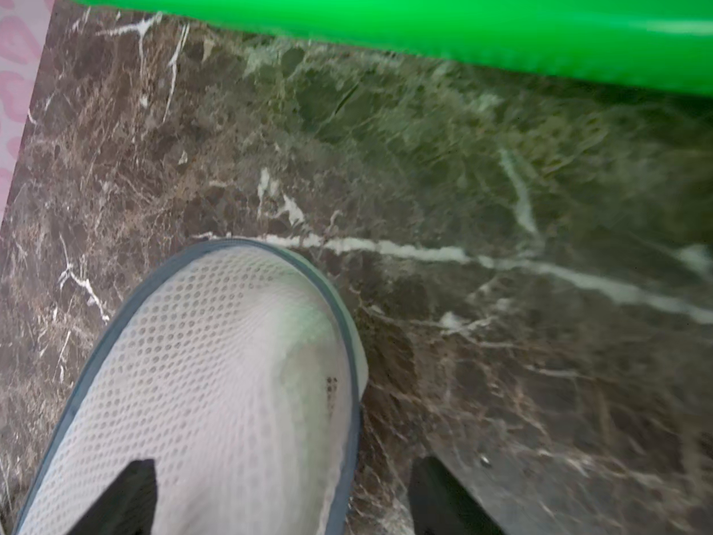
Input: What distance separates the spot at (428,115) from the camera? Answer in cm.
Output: 17.8 cm.
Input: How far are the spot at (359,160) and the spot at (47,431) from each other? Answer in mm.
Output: 376 mm.
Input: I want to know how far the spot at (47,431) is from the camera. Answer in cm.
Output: 31.7 cm.
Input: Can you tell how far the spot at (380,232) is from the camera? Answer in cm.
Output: 18.3 cm.
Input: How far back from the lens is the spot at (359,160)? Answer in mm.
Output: 192 mm.
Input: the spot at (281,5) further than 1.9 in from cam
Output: Yes.
